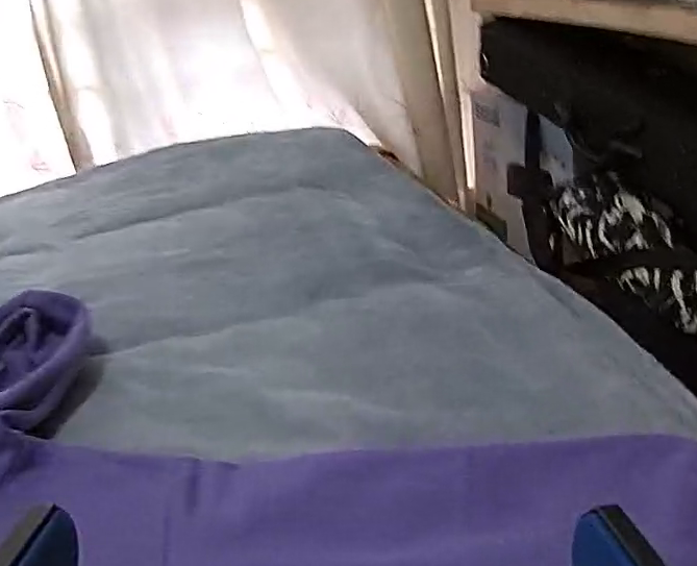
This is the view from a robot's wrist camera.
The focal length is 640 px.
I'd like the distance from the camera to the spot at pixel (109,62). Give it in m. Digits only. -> 1.230
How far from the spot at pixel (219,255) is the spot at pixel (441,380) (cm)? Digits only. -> 37.8
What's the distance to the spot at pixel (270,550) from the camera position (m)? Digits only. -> 0.376
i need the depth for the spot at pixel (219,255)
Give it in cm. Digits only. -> 79.1
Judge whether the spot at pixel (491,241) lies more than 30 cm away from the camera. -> Yes.
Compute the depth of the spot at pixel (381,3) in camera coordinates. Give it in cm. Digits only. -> 118.7
